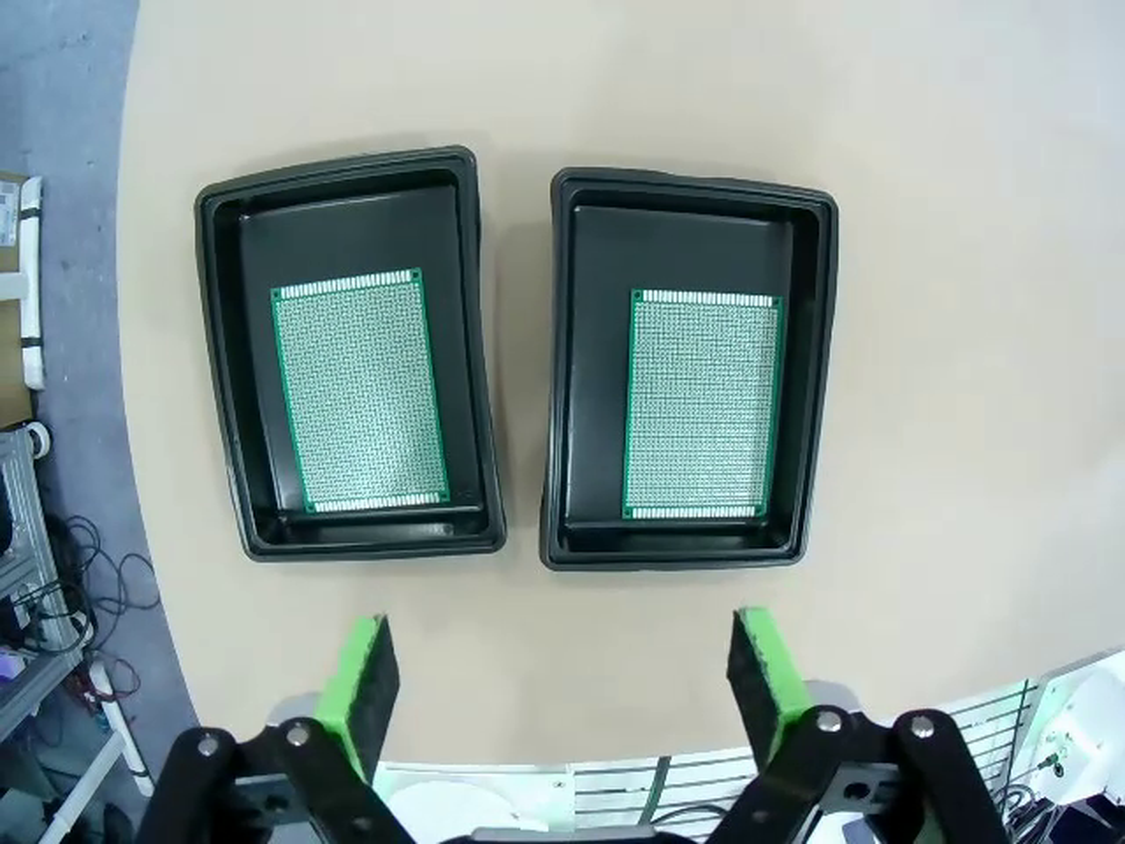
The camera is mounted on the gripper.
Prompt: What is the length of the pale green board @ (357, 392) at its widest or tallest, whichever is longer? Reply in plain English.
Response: End to end, the pale green board @ (357, 392) spans about 4.7 inches.

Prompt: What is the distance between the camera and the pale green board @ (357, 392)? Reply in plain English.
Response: Measured from the camera, the pale green board @ (357, 392) is 12.1 inches away.

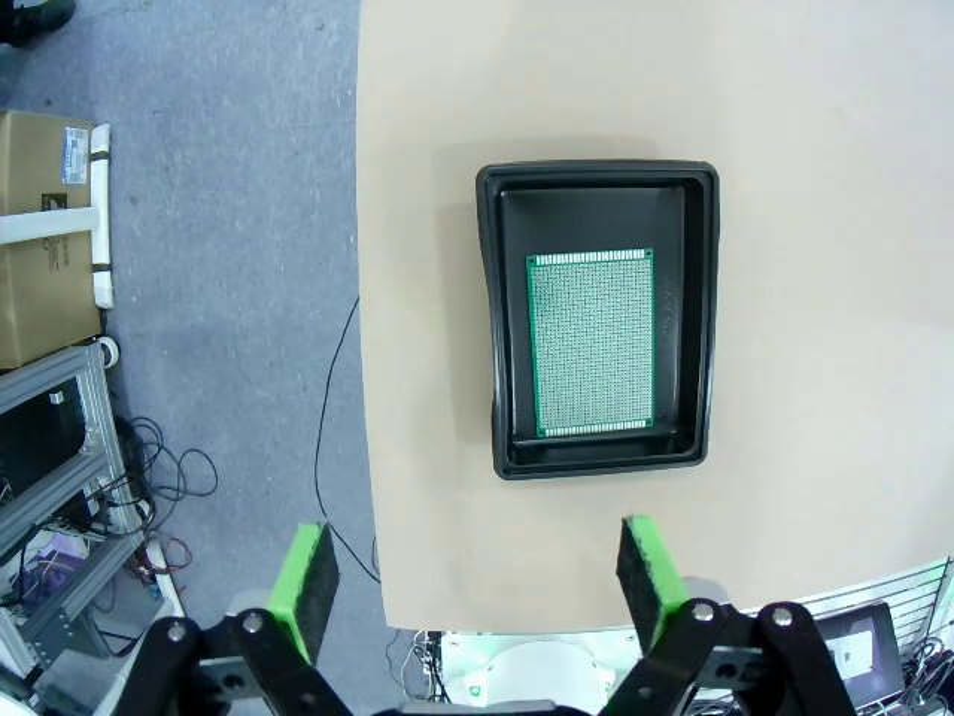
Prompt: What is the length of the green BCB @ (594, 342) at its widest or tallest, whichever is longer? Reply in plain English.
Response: End to end, the green BCB @ (594, 342) spans about 4.6 inches.

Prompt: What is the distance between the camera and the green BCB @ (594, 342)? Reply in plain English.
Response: Measured from the camera, the green BCB @ (594, 342) is 13.1 inches away.

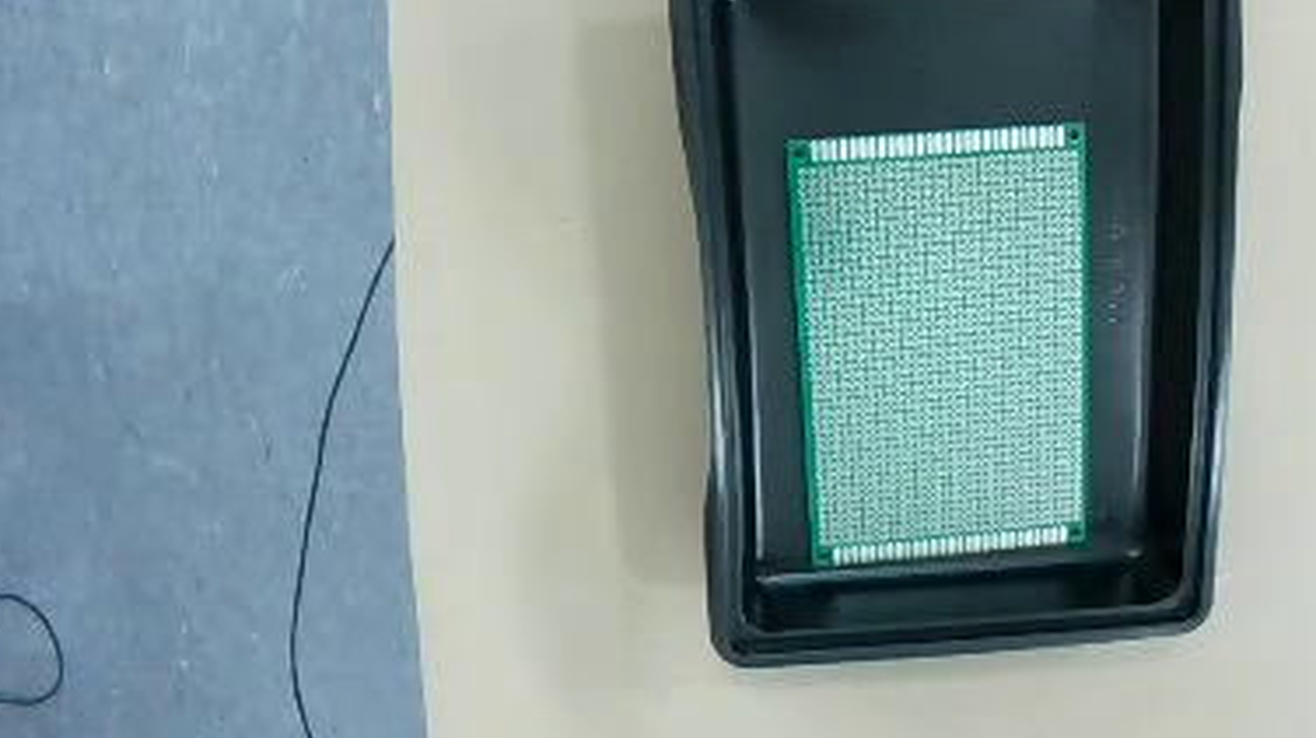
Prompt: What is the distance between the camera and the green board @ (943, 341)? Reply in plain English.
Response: Measured from the camera, the green board @ (943, 341) is 13.1 inches away.

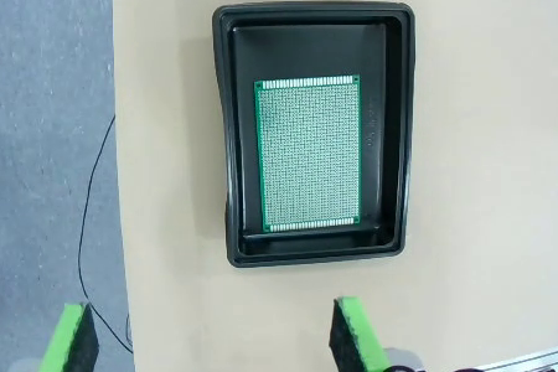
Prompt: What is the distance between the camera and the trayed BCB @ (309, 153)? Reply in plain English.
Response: Measured from the camera, the trayed BCB @ (309, 153) is 13.1 inches away.

